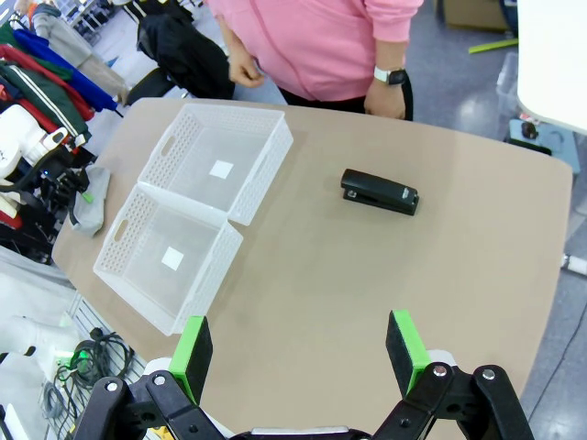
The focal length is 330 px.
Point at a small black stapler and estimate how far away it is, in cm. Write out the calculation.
Location: (365, 188)
Edge pixels: (341, 182), (417, 201)
Size in the image = sqrt((417 - 341)^2 + (201 - 182)^2) = 78 px
True size ≈ 11.5 cm
Depth = focal length * true size / size in the image = 330 * 11.5 / 78 = 48.7 cm
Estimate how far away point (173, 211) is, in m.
0.682
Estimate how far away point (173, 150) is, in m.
0.713
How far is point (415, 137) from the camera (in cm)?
52.7
